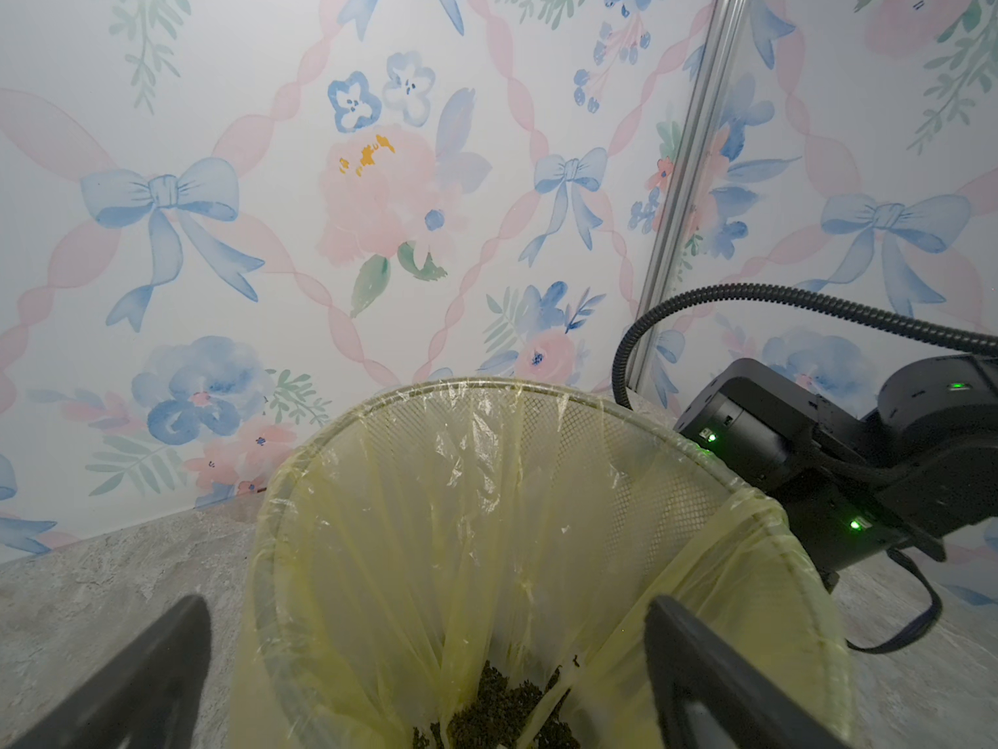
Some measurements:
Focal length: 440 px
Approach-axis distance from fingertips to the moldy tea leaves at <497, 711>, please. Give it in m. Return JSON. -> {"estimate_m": 0.132}
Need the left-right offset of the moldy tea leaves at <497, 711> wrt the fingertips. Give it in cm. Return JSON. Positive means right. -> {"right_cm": 4.8}
